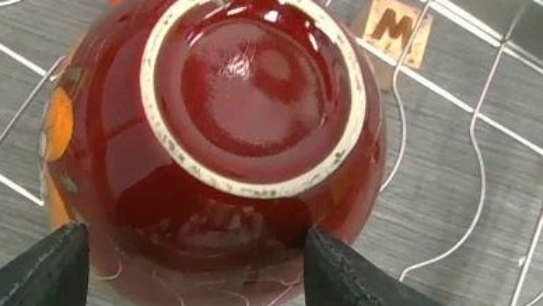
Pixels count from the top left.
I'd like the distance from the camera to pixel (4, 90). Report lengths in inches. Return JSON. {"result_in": 10.1}
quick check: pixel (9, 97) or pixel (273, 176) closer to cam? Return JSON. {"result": "pixel (273, 176)"}
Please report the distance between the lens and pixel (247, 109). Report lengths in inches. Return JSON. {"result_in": 5.6}
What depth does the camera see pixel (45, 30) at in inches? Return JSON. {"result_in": 10.6}
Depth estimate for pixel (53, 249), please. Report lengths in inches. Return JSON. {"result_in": 4.8}
